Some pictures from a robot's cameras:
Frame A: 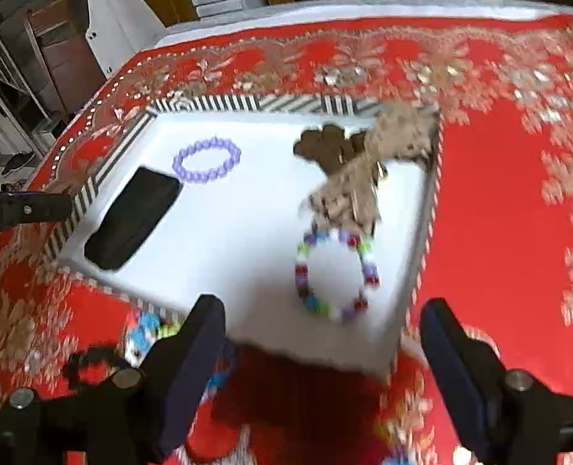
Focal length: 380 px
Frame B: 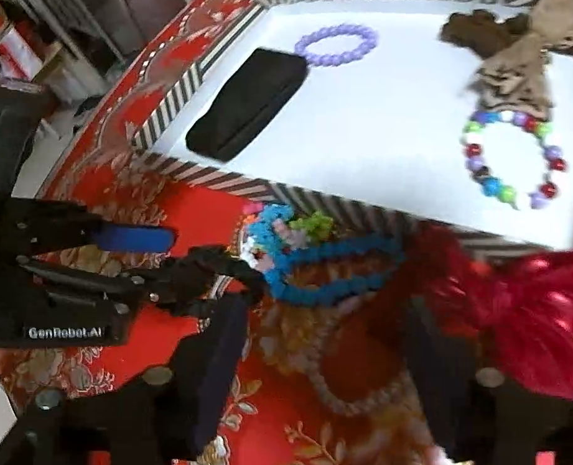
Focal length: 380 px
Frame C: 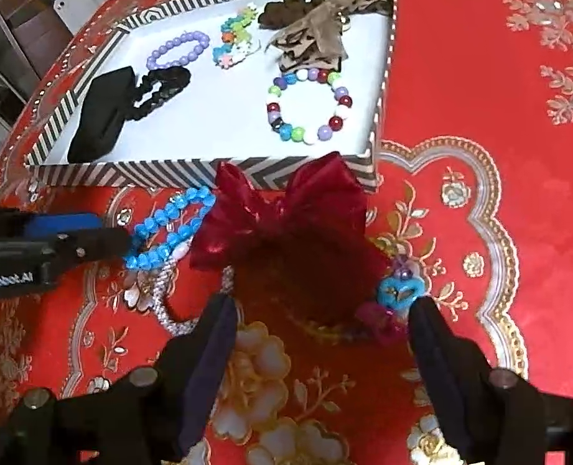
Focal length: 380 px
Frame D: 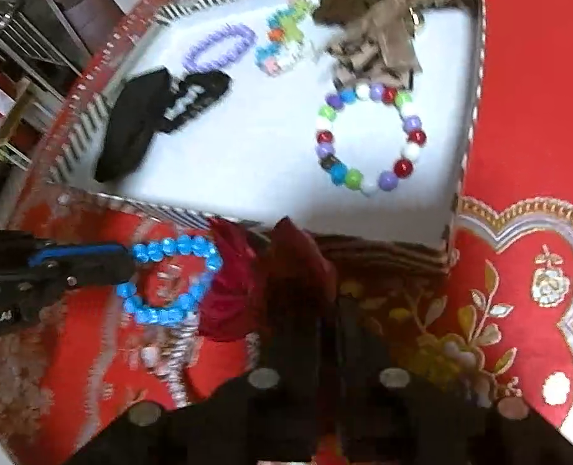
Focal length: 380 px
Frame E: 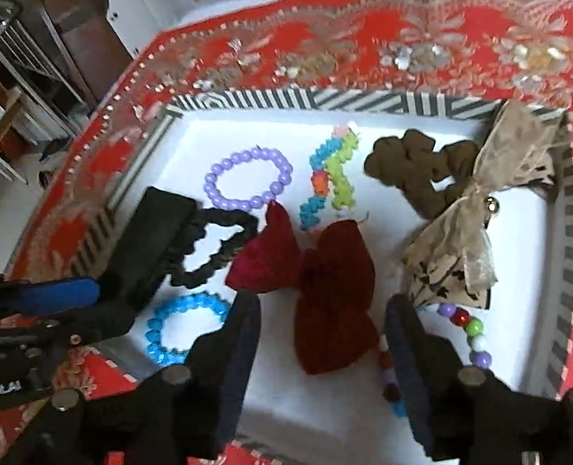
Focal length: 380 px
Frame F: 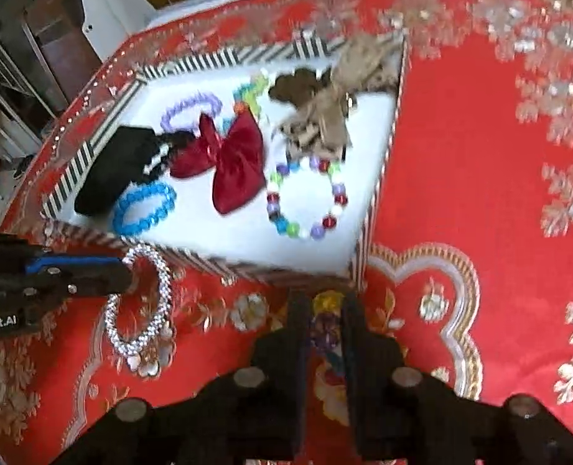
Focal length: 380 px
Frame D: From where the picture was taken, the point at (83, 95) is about 45 cm away.
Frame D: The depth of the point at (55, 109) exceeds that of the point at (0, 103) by 37 cm.
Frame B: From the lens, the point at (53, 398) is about 7 cm away.
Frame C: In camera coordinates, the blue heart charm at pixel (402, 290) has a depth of 18 cm.
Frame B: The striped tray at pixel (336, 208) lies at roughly 19 cm from the camera.
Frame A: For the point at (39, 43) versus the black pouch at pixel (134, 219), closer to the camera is the black pouch at pixel (134, 219).
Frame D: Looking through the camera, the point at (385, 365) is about 9 cm away.
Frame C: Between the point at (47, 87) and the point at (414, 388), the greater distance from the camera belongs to the point at (47, 87).
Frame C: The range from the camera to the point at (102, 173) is 26 cm.
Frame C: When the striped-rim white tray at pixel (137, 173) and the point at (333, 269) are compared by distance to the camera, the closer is the point at (333, 269).
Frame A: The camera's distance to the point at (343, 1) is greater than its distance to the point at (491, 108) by 23 cm.
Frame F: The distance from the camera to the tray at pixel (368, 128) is 29 cm.
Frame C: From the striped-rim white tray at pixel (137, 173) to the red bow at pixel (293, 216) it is 13 cm.
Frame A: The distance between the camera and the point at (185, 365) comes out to 9 cm.
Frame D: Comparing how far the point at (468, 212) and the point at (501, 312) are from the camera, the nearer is the point at (501, 312).
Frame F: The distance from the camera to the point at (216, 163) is 31 cm.
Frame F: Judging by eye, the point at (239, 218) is 29 cm from the camera.
